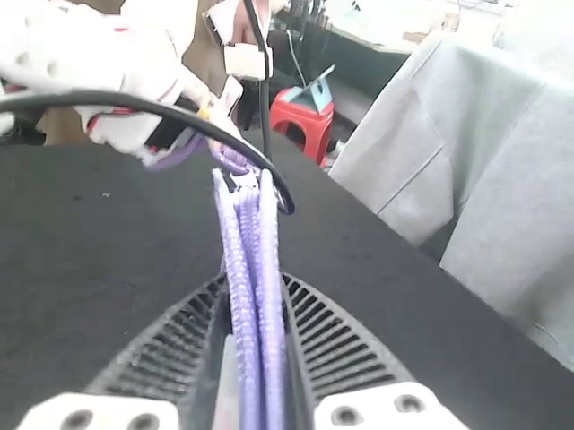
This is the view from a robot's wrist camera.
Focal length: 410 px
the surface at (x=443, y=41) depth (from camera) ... 62.0 centimeters.
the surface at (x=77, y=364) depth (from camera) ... 32.8 centimeters.
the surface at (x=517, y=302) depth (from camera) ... 61.4 centimeters.
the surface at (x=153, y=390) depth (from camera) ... 8.5 centimeters.
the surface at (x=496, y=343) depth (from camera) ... 44.3 centimeters.
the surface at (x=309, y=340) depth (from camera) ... 10.1 centimeters.
